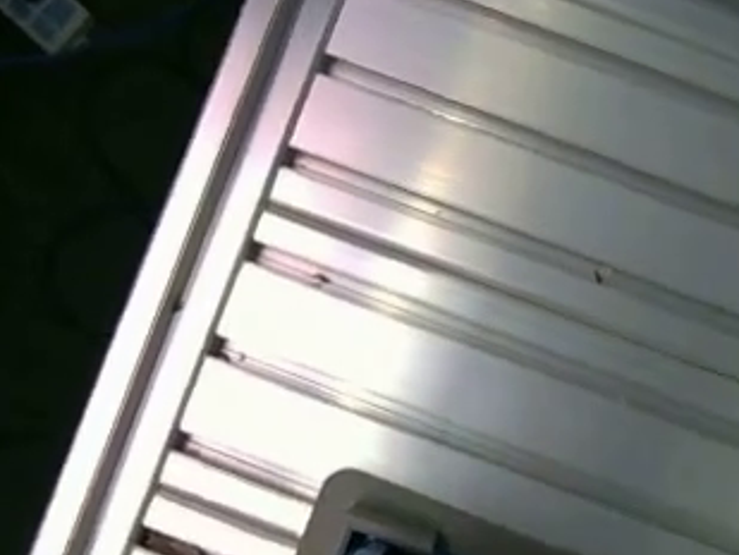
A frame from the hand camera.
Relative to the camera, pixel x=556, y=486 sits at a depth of 35.7 centimetres.
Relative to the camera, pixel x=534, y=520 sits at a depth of 35.6 centimetres.
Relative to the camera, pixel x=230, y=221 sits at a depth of 38.4 centimetres.
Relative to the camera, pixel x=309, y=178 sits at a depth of 38.5 centimetres.
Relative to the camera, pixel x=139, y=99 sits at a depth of 126.5 centimetres.
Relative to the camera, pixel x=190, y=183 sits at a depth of 38.8 centimetres.
